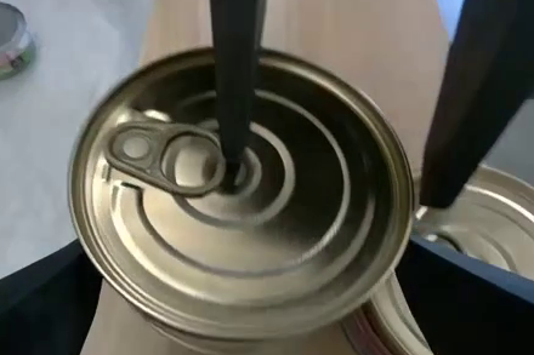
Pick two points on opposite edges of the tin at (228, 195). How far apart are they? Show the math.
Actual span ~ 8.8 cm
Endpoints: (75, 226), (407, 161)
Span in pixels = sqrt((407 - 75)**2 + (226 - 161)**2) = 338 px
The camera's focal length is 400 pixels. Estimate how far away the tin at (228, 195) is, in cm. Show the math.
Distance from the camera = focal length * actual span / span in pixels = 400 * 8.8 / 338 = 10.4 cm
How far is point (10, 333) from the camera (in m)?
0.065
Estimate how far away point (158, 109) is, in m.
0.118
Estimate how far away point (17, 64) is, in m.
0.426
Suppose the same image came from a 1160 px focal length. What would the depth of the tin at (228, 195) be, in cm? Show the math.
Distance from the camera = focal length * actual span / span in pixels = 1160 * 8.8 / 338 = 30.2 cm
